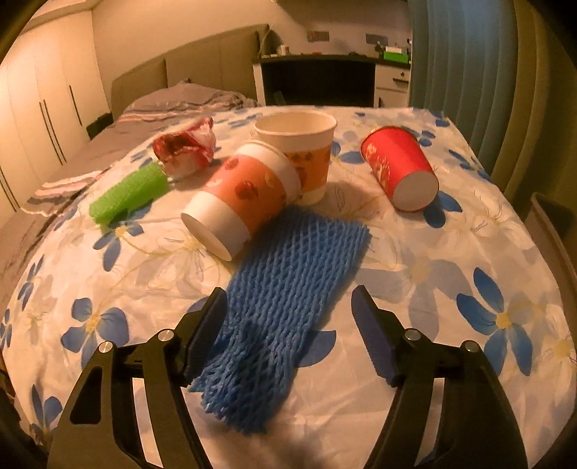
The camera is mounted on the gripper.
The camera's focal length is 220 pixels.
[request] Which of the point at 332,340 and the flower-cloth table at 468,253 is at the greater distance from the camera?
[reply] flower-cloth table at 468,253
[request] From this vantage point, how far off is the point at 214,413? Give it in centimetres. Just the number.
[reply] 9.1
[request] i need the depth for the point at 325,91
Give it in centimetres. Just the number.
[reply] 124.3
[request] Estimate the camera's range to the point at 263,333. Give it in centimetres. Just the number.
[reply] 12.6
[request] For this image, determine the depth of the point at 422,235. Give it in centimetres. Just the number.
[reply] 17.7
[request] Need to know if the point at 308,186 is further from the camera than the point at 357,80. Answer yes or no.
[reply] no
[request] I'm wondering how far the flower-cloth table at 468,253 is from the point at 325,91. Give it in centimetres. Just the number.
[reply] 146.6
